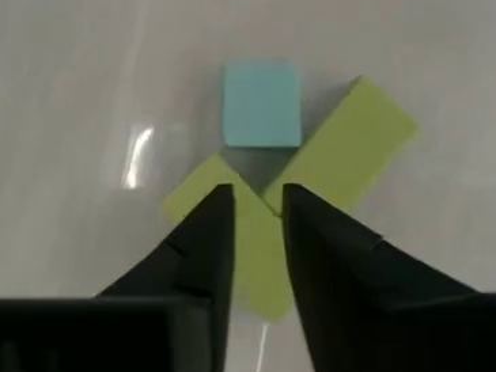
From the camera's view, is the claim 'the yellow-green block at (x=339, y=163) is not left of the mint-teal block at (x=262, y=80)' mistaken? no
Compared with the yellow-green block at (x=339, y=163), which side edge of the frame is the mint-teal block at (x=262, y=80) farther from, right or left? right
